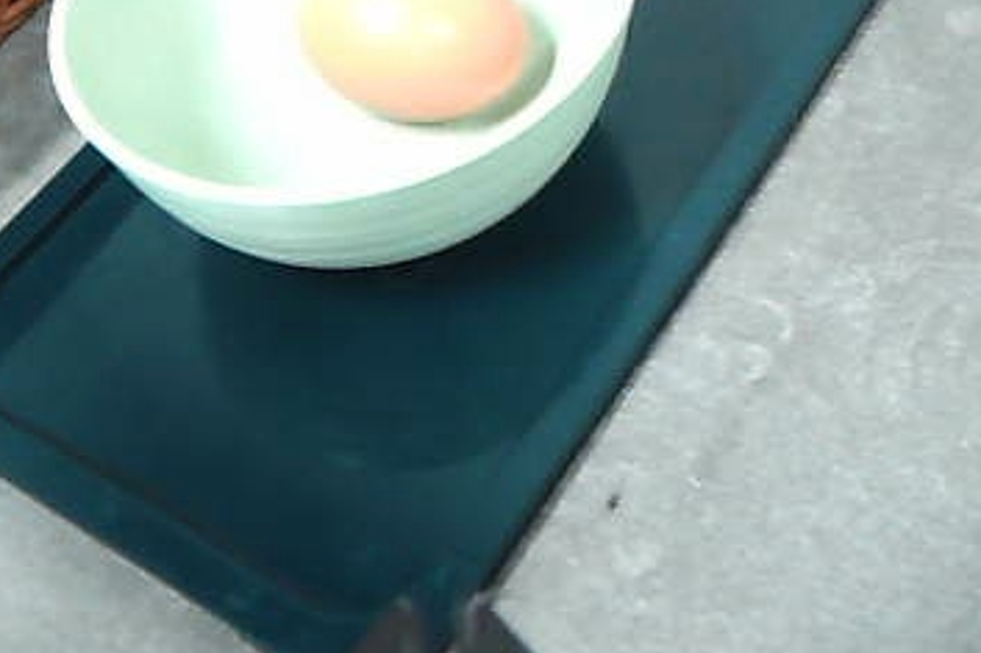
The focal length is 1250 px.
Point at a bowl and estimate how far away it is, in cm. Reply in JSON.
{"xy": [184, 79], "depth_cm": 31.9}
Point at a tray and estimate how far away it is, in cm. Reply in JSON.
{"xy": [309, 448], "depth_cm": 28.5}
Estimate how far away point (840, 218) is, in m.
0.300
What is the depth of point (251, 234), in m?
0.270
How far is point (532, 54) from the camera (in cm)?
31.6
